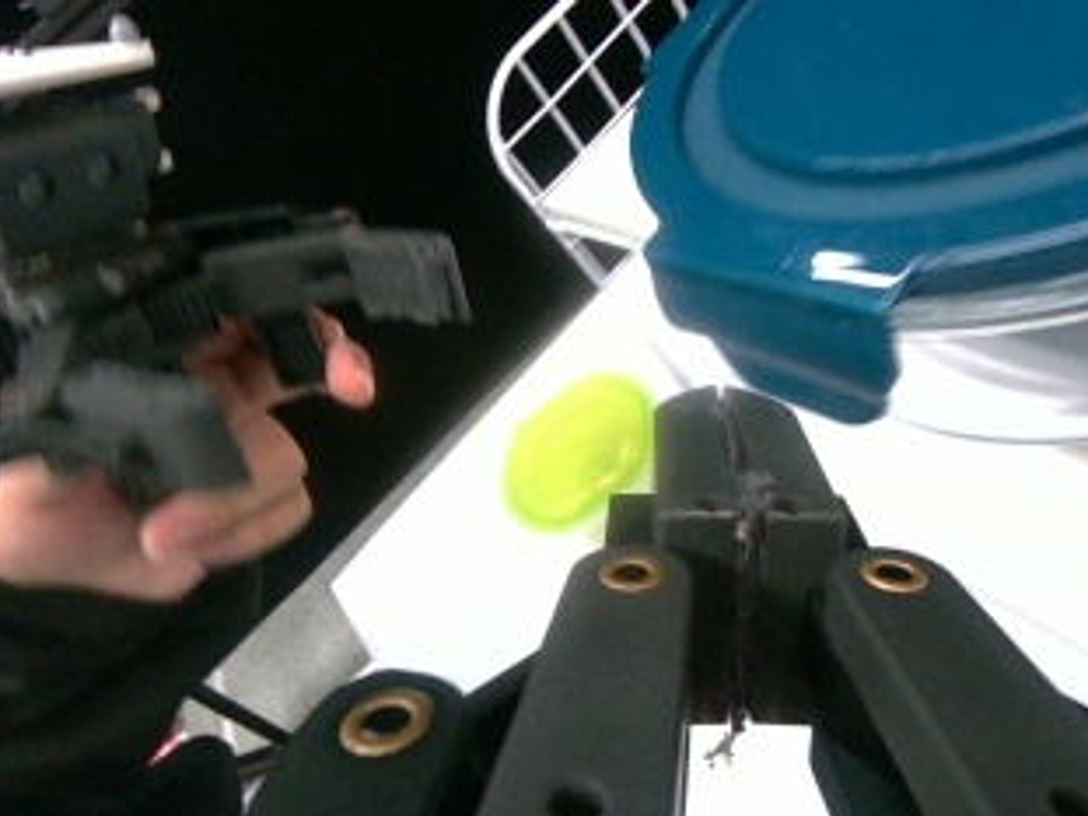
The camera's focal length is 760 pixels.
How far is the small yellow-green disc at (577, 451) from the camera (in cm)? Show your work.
Real size ≈ 10.2 cm
Edge pixels: (507, 506), (648, 397)
Size in the image = √((648 - 507)² + (506 - 397)²) = 178 px
Distance from the camera = focal length · real size / size in the image = 760 · 10.2 / 178 = 43.6 cm
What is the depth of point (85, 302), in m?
0.211
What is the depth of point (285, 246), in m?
0.232
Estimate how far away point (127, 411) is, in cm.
17.1
